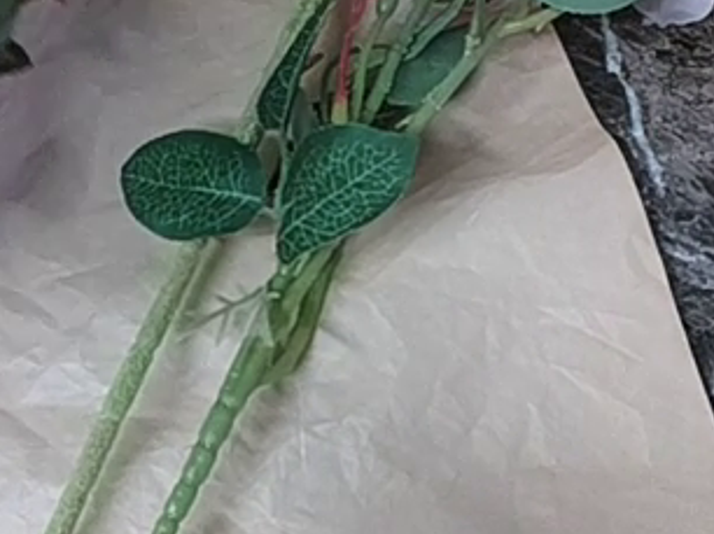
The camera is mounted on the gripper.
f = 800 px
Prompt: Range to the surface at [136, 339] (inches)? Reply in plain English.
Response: Its depth is about 8.0 inches.

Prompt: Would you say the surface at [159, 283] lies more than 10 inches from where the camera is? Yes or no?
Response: no

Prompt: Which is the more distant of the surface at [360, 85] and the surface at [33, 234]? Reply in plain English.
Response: My answer is the surface at [33, 234].

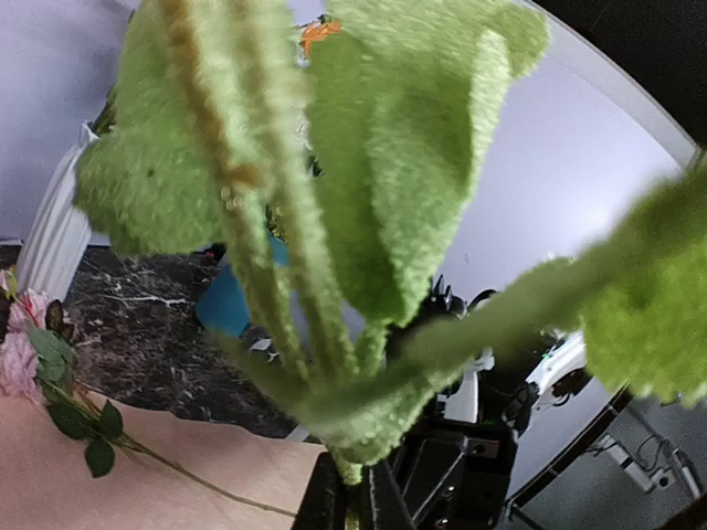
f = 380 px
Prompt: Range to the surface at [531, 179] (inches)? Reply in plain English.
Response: Its depth is about 30.4 inches.

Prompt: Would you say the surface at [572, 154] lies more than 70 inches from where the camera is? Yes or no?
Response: no

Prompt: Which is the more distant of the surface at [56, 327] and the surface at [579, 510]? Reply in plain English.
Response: My answer is the surface at [579, 510].

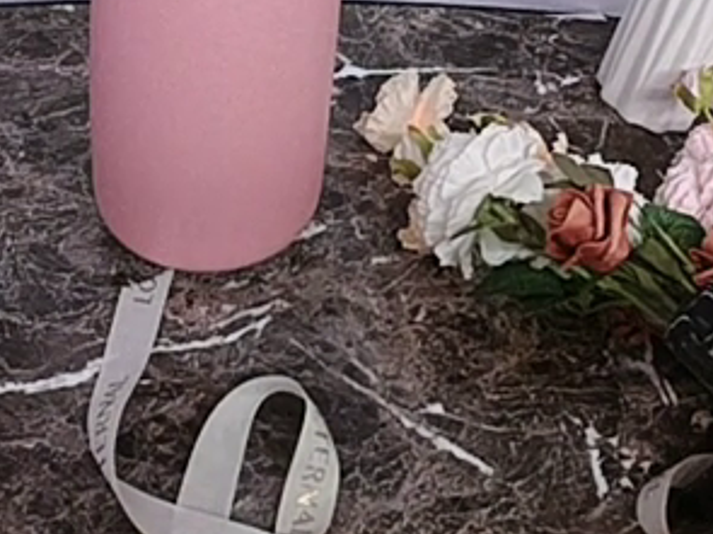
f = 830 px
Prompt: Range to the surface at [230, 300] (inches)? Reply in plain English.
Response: Its depth is about 16.4 inches.

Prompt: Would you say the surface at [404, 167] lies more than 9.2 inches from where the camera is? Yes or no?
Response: yes

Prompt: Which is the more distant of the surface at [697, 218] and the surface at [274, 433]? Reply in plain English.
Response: My answer is the surface at [697, 218].

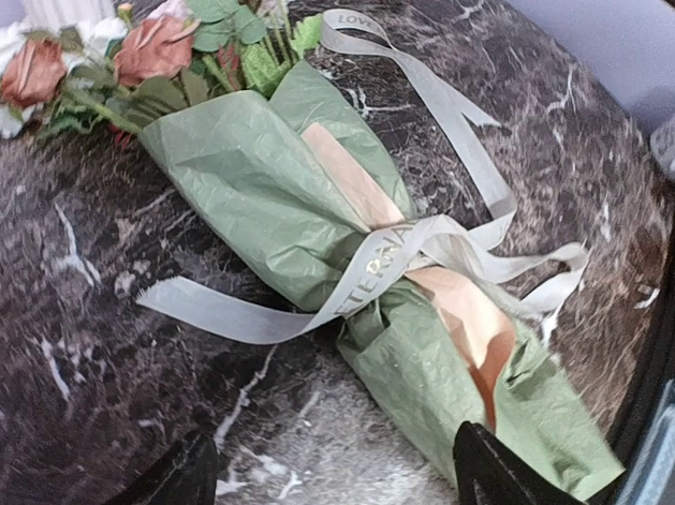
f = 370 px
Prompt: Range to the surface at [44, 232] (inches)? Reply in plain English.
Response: Its depth is about 7.5 inches.

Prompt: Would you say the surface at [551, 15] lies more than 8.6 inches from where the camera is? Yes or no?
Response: yes

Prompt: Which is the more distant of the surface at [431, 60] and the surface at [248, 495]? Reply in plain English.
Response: My answer is the surface at [431, 60].

